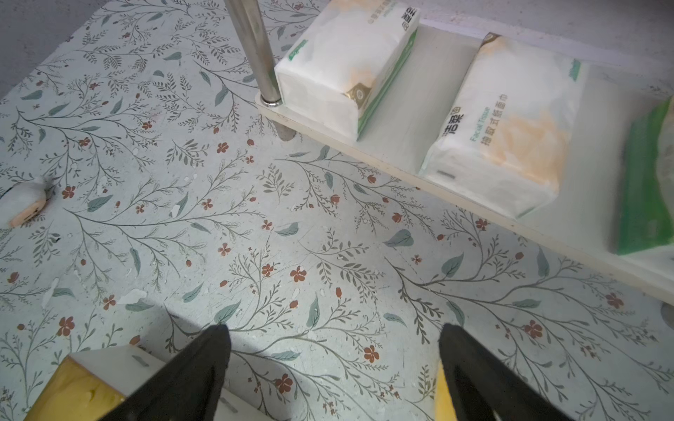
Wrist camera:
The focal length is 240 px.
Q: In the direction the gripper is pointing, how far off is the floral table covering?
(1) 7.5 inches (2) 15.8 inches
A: (1)
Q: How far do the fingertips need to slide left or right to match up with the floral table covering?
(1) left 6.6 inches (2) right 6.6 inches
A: (1)
